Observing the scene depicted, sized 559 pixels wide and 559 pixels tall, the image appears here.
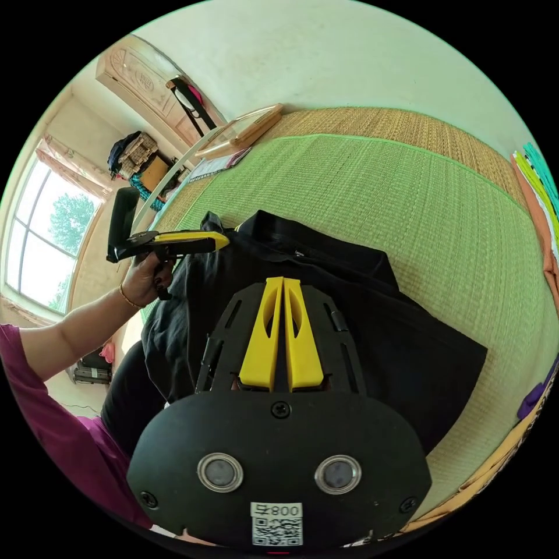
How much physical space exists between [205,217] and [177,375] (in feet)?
1.123

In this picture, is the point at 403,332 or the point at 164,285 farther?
the point at 164,285

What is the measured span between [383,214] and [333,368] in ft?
0.735

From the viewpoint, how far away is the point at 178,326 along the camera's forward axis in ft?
0.857

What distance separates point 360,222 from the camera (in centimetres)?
20.2

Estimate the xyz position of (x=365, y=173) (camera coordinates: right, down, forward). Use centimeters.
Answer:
(15.1, -19.0, 21.8)

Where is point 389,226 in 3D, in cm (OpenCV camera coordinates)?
(15.0, -7.8, 18.2)

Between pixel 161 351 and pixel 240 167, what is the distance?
20.32 inches

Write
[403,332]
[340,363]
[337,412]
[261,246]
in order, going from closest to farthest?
[337,412]
[340,363]
[403,332]
[261,246]

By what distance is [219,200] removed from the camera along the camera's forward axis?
0.383 meters

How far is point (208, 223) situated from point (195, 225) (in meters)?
0.100

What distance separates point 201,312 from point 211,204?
305 mm

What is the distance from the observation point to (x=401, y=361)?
0.122 m

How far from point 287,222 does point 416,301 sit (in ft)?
0.671

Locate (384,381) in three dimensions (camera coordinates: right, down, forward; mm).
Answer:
(105, 96, 123)

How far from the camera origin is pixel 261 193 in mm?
315

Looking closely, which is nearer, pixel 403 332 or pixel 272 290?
pixel 272 290

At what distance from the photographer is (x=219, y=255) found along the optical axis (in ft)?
0.890

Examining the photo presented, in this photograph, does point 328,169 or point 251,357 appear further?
point 328,169

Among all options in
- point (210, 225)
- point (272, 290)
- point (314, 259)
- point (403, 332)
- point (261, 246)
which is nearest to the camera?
point (272, 290)

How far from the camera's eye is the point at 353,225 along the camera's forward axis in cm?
20.5

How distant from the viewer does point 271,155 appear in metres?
0.358

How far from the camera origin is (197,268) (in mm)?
292
